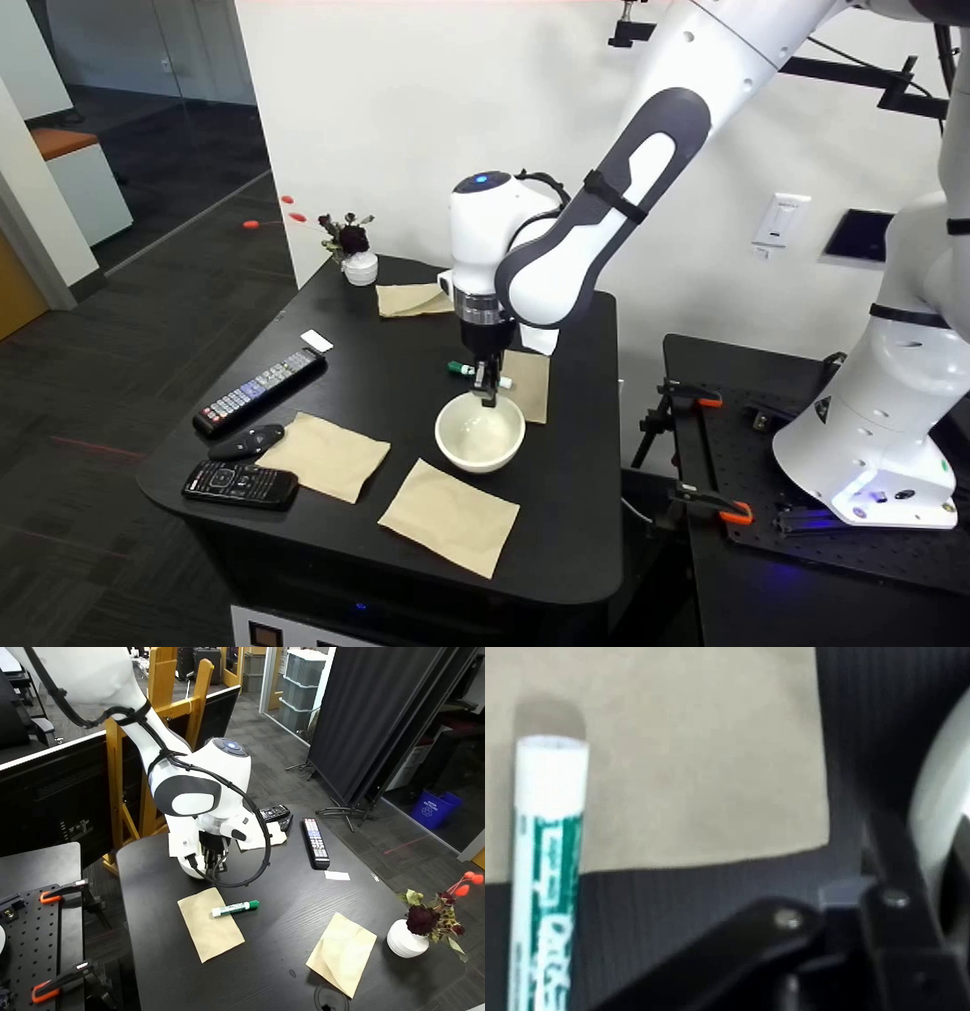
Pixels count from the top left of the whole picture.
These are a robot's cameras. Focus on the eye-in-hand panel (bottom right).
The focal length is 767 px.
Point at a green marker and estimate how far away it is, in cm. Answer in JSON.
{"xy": [545, 904], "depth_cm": 20.3}
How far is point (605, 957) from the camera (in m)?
0.226
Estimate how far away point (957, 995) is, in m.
0.095
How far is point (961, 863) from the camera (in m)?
0.143
